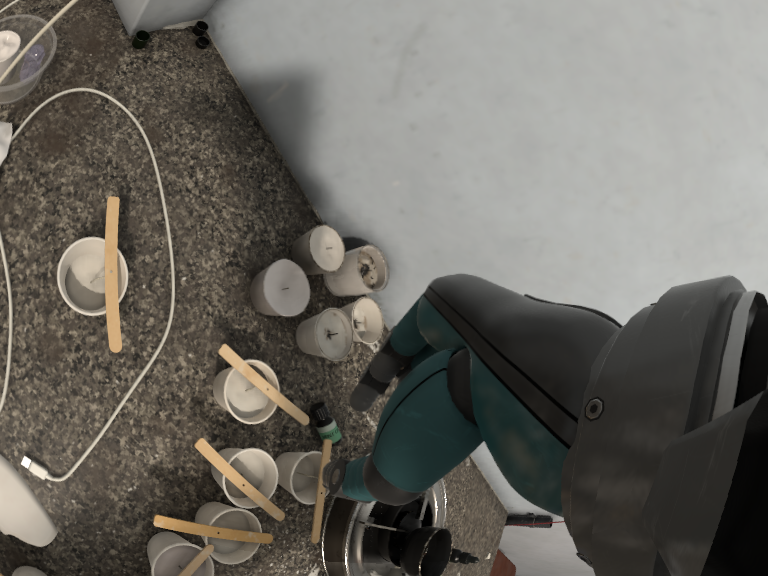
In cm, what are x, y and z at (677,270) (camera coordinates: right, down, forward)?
(29.9, -1.8, 26.9)

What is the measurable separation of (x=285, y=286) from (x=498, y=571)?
4.003ft

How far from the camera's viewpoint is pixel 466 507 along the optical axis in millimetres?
613

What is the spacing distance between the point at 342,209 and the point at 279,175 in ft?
0.287

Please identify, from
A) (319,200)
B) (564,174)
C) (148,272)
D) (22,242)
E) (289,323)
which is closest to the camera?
(22,242)

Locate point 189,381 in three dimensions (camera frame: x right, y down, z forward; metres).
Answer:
(-0.173, 0.083, 0.272)

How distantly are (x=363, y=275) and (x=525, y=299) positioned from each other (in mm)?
329

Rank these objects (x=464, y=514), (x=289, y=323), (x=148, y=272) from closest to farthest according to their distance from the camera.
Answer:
1. (x=148, y=272)
2. (x=289, y=323)
3. (x=464, y=514)

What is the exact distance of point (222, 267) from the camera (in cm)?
31.8

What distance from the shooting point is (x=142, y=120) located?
0.258 meters

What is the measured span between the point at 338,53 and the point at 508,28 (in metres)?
0.164

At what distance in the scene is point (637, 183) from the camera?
0.247 m

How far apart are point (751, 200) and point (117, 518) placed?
0.622m

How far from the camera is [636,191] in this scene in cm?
25.2

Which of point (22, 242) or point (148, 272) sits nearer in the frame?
point (22, 242)

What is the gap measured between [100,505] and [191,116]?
379 mm

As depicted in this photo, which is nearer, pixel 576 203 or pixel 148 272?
pixel 148 272

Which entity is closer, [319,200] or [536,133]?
[536,133]

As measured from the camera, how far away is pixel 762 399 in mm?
11

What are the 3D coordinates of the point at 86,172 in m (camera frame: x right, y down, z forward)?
(-0.256, -0.099, 0.214)

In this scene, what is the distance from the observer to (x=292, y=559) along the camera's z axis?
0.302 m

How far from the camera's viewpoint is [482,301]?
0.098 metres

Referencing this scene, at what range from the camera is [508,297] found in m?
0.096
